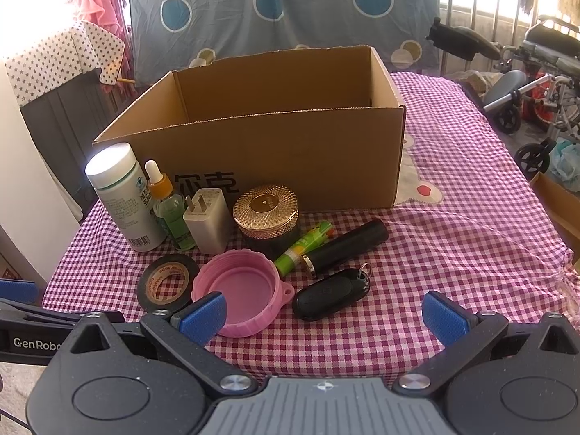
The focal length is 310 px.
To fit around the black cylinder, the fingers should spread 2.1 centimetres.
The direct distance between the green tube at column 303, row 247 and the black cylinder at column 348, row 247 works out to 3.7 centimetres.
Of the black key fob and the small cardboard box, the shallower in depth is the black key fob.
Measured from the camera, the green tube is 25.4 centimetres away.
